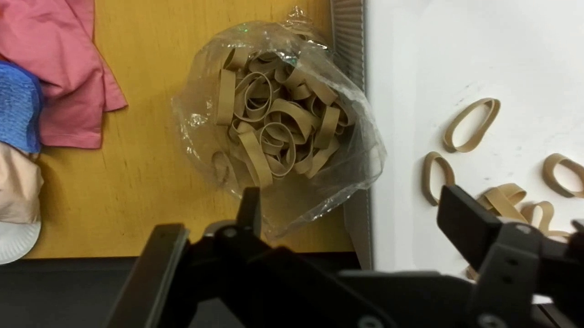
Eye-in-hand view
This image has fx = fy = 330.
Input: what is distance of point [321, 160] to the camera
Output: 31.6 cm
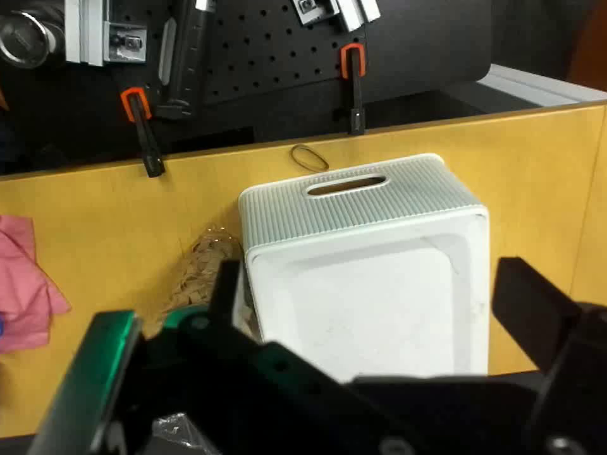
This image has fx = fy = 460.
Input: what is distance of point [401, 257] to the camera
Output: 52.0 cm
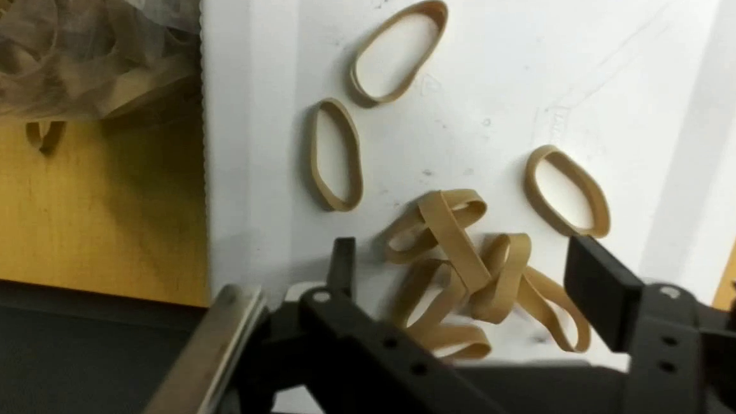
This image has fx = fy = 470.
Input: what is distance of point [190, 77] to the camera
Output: 26.4 cm
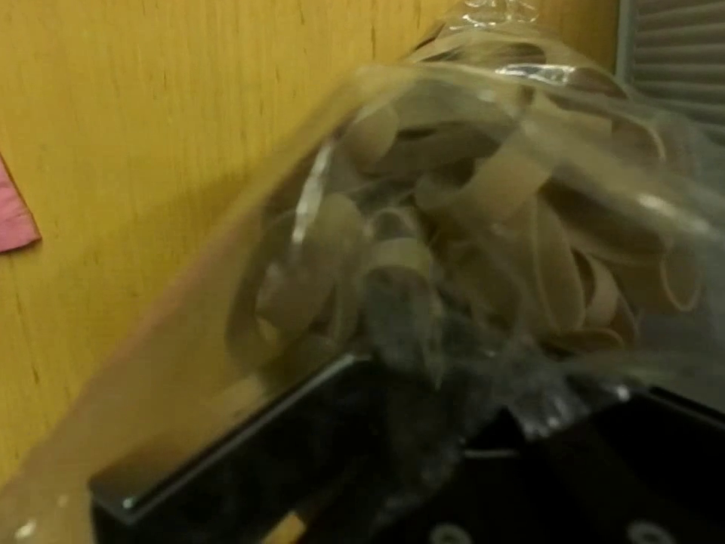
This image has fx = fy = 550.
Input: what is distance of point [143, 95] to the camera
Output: 26.7 cm
